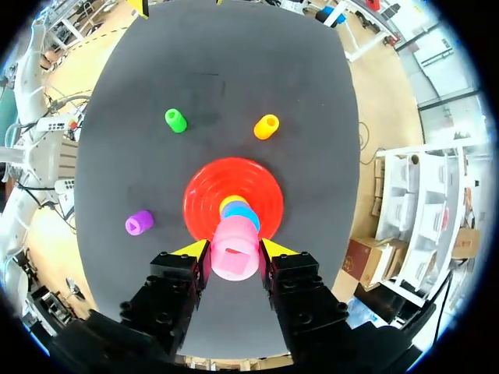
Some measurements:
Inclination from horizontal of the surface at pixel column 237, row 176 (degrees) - 1 degree
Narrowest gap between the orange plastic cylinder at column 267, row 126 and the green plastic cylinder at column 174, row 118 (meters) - 0.116 m
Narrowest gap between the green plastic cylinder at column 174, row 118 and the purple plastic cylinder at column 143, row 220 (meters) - 0.149 m
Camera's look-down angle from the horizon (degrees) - 81 degrees
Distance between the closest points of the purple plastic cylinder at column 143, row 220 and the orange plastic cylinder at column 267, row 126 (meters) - 0.234 m
